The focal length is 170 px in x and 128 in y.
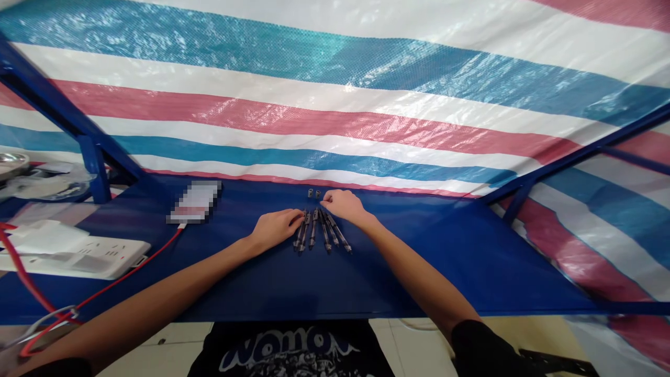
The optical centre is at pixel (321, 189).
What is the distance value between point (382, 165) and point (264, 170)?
33.7 cm

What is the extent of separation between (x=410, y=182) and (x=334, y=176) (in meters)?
0.243

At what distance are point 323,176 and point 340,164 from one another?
73 mm

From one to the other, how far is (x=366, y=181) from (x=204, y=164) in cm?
47.0

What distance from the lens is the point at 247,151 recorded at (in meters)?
0.403

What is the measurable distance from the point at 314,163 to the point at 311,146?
7.1 centimetres

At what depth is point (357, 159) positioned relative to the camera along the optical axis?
446mm

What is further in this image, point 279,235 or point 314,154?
point 314,154

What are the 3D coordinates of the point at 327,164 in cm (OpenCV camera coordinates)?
(1.7, -9.0, 45.2)

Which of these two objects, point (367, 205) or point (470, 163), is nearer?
point (470, 163)

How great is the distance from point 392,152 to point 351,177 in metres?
0.140

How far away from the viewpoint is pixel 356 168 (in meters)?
0.468

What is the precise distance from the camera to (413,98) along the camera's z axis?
1.034 ft

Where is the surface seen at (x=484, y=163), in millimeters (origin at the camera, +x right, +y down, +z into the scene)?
(464, -97, 470)

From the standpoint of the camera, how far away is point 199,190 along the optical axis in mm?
438

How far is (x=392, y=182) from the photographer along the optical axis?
0.514 meters

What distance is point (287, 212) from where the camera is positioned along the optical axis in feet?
1.124

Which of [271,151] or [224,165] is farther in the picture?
[224,165]

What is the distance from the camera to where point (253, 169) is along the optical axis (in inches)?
18.89

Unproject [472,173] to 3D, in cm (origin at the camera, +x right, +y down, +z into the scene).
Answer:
(47.0, -6.3, 51.5)

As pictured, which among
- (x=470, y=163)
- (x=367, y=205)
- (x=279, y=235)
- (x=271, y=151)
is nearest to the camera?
(x=279, y=235)

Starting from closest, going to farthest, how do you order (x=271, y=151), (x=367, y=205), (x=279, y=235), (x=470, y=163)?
(x=279, y=235) < (x=271, y=151) < (x=470, y=163) < (x=367, y=205)

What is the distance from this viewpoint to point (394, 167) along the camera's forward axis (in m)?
0.453
